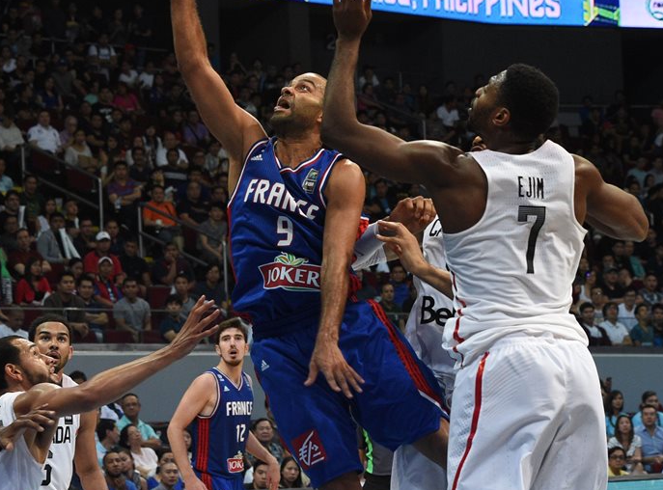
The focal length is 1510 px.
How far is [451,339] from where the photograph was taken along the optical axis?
5.29m

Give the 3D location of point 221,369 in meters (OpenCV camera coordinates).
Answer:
(-0.72, 0.82, 9.91)

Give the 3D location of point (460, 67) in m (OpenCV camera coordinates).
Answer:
(2.52, -3.47, 29.47)

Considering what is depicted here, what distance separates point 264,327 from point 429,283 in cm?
82

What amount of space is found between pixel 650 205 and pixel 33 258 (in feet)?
38.2

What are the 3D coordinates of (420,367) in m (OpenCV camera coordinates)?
(0.36, 0.49, 6.09)

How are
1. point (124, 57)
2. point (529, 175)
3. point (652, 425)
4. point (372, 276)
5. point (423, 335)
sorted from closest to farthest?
point (529, 175) → point (423, 335) → point (652, 425) → point (372, 276) → point (124, 57)

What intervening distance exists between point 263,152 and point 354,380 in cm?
104

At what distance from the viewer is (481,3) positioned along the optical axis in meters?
27.7

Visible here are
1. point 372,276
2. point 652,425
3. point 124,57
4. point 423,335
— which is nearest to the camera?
point 423,335

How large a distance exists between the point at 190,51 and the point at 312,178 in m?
0.74

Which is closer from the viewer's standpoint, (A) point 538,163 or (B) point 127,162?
(A) point 538,163

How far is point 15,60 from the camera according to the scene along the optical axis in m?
21.2

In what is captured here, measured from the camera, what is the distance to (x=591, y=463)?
201 inches

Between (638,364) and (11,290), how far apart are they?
26.3 ft

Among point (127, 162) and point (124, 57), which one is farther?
point (124, 57)

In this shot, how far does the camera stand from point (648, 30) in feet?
104

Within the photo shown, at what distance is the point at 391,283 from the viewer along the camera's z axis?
60.0 feet

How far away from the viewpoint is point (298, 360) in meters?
5.92

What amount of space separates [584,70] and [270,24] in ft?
24.1

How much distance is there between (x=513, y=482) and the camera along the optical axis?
16.1 ft

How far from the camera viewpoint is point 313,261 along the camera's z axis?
593 centimetres

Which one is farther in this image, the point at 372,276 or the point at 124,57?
the point at 124,57
